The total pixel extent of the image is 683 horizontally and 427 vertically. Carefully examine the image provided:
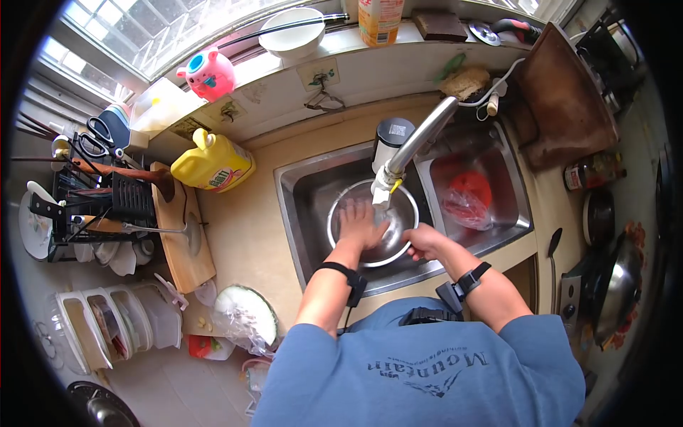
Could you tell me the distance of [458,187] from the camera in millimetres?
626

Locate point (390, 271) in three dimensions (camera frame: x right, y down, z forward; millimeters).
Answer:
(139, 204, 590)

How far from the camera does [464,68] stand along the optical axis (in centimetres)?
38.8

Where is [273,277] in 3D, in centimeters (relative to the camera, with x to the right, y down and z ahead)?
(-18.3, 21.0, 54.3)

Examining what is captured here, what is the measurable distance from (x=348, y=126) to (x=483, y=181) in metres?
0.473

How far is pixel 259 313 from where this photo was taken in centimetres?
51.5

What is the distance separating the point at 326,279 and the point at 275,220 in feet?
0.887

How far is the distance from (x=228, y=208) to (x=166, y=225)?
22.0 centimetres

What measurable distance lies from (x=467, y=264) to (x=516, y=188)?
39.5 centimetres

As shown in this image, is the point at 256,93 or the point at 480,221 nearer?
the point at 256,93

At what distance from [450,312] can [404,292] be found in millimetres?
182

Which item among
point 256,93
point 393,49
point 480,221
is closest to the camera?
point 393,49

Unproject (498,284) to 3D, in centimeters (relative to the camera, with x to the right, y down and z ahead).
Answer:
(27.6, 15.1, 29.0)

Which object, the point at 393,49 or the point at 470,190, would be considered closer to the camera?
the point at 393,49

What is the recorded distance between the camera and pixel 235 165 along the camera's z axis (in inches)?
19.30

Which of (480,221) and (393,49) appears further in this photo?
(480,221)

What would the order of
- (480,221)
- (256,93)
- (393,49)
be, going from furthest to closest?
1. (480,221)
2. (256,93)
3. (393,49)

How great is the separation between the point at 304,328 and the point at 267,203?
1.215 ft

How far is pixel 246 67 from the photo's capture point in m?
0.340

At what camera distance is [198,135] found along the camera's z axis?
347 mm

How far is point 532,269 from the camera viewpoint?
0.518 meters

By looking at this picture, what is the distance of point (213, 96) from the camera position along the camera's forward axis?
324mm

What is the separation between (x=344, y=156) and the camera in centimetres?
59.2
